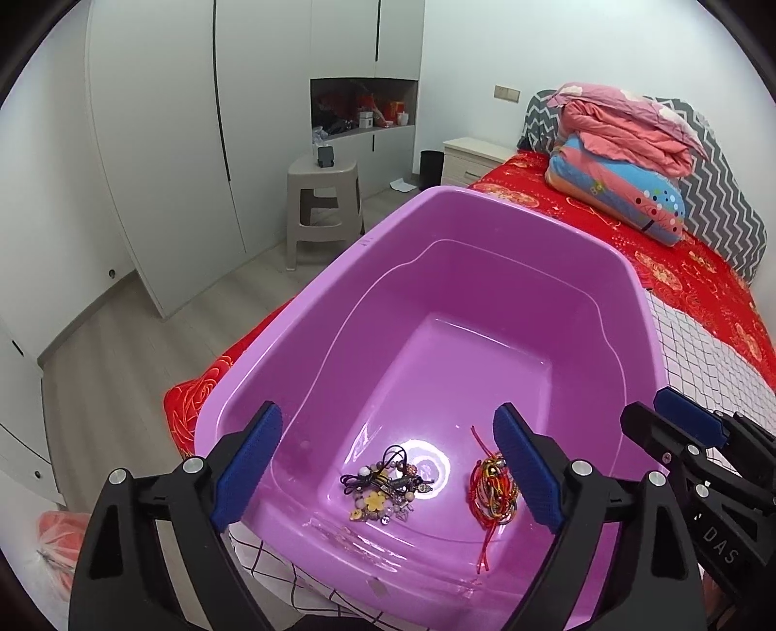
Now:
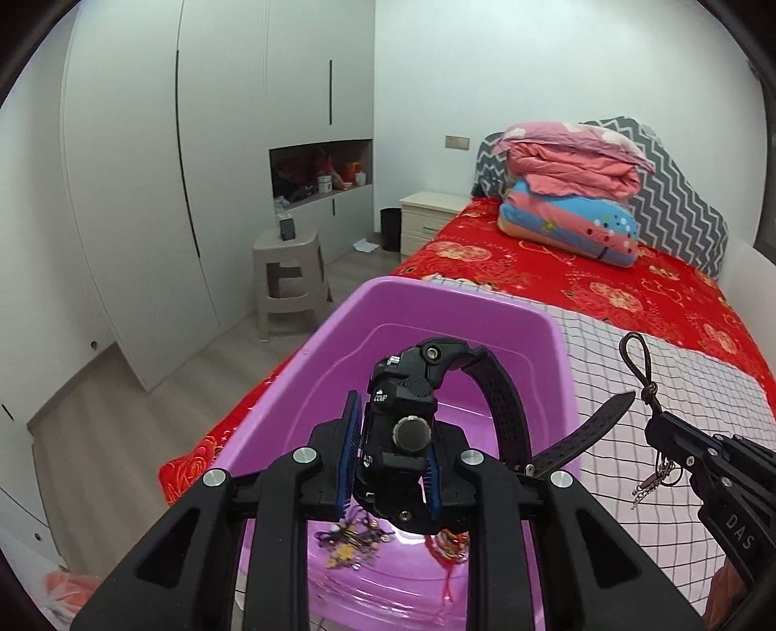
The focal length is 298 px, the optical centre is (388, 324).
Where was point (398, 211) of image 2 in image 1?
[440, 154]
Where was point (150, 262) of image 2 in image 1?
[176, 185]
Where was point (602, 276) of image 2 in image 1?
[645, 248]
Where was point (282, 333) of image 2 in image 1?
[309, 263]
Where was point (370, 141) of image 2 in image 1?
[415, 82]
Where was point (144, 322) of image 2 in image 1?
[165, 245]
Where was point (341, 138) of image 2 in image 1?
[386, 76]
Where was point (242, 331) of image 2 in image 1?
[268, 259]
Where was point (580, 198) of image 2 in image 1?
[633, 166]
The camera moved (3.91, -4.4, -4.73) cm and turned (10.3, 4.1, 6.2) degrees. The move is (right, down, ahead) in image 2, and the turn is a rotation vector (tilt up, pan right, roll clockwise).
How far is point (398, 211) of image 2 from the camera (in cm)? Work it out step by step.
Match in image 1: (440, 154)
Lens distortion: too large to triangulate
Depth by eye ≈ 209.0 cm
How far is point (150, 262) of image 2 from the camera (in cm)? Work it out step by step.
Match in image 1: (176, 185)
Lens distortion: too large to triangulate
Depth by eye ≈ 92.4 cm
